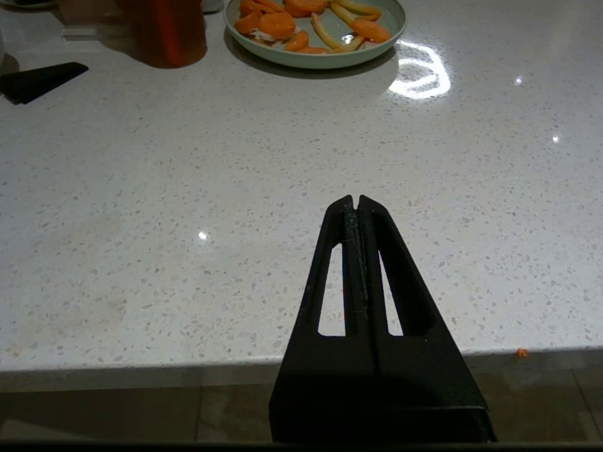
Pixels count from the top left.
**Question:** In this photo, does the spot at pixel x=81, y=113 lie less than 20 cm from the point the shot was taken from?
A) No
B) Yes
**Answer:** A) No

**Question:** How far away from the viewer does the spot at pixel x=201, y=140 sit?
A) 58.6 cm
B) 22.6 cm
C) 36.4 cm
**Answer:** C) 36.4 cm

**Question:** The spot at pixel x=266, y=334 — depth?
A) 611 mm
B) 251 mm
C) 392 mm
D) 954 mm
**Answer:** B) 251 mm

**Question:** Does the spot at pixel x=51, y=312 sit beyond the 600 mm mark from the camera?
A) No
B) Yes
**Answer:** A) No

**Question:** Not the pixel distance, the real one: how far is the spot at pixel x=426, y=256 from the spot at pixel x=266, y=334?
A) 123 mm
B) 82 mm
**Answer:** A) 123 mm

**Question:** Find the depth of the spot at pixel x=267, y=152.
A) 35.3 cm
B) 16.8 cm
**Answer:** A) 35.3 cm

